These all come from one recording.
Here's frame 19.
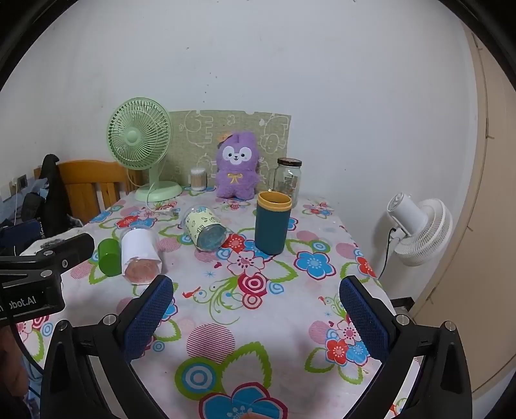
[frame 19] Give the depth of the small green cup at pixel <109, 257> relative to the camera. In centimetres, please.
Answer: That's 25.8 cm.
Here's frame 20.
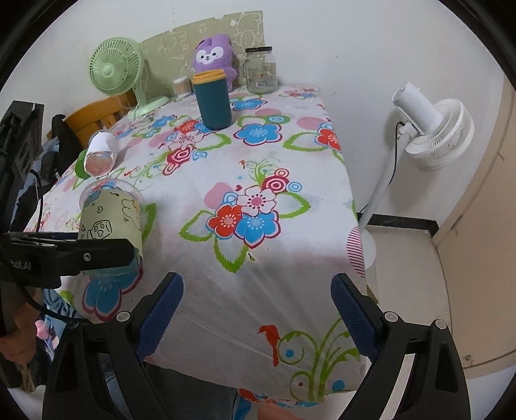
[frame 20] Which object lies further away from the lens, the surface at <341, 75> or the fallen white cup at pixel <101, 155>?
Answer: It would be the surface at <341, 75>.
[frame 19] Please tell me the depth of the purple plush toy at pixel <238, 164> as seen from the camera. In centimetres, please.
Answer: 59.6 cm from the camera.
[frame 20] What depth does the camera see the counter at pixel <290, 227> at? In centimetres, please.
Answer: That's 18.1 cm.
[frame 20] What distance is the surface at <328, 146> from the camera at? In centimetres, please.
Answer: I'd estimate 26.5 cm.
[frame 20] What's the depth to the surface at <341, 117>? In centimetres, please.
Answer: It's about 60.2 cm away.
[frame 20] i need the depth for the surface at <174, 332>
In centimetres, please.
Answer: I'd estimate 12.7 cm.
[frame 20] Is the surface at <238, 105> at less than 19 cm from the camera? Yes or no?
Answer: no
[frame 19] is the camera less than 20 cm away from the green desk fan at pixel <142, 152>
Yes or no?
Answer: no
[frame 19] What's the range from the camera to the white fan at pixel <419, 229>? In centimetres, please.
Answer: Close to 54.3 cm.
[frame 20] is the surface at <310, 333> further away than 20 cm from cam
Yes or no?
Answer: no
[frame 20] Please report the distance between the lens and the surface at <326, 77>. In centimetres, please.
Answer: About 50.4 cm.
